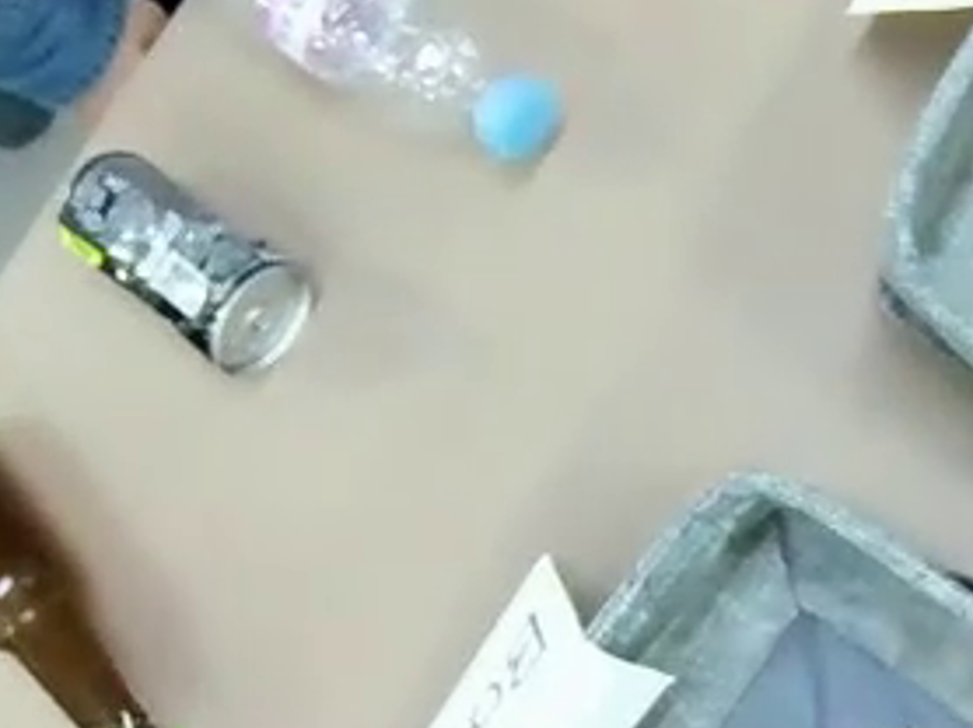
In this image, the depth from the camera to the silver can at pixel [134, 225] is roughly 50.8 centimetres.
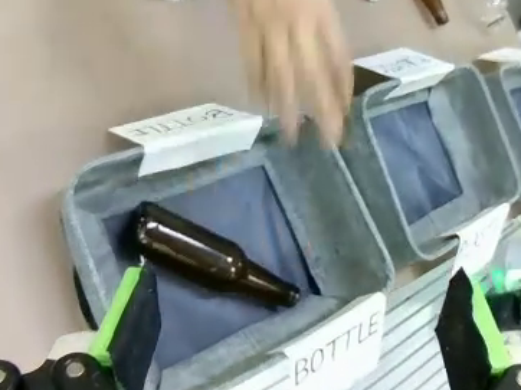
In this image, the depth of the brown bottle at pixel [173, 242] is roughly 48.2 centimetres.
